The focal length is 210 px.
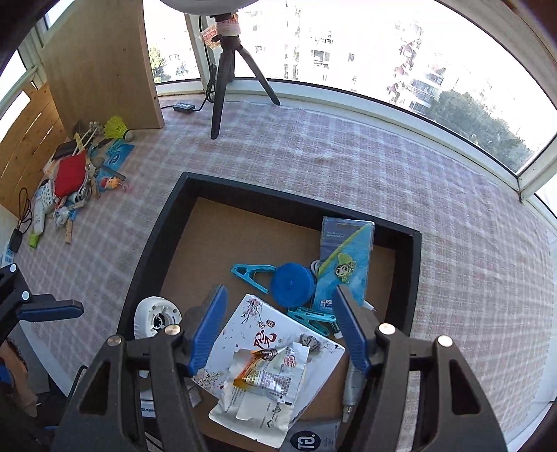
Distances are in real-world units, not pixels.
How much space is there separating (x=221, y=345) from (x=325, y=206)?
7.34 inches

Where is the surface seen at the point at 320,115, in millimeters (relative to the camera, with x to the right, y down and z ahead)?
(78, -222, 364)

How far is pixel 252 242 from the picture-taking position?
10.52 inches

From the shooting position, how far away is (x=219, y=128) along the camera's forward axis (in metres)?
0.335

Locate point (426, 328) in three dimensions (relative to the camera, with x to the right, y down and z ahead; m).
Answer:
(0.198, 0.131, 0.219)

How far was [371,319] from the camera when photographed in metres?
0.082

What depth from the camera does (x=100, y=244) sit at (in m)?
0.270

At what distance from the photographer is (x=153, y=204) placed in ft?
0.971

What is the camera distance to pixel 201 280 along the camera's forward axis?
25.0 centimetres

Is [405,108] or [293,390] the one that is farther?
[405,108]

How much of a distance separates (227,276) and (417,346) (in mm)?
222

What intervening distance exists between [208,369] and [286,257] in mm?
159

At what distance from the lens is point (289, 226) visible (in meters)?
0.275

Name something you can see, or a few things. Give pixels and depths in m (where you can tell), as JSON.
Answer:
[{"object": "blue round tape", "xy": [292, 283], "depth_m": 0.231}, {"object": "red pouch", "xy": [71, 174]}, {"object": "yellow shuttlecock", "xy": [118, 127], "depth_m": 0.330}, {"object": "black open box", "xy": [153, 243], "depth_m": 0.221}, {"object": "white flowered box", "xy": [254, 334], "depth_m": 0.192}, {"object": "torn snack wrapper", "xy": [268, 376], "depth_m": 0.162}]

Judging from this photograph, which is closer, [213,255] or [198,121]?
[213,255]

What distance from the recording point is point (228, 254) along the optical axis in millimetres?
262

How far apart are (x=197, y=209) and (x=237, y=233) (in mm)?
73

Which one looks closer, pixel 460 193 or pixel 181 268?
pixel 181 268
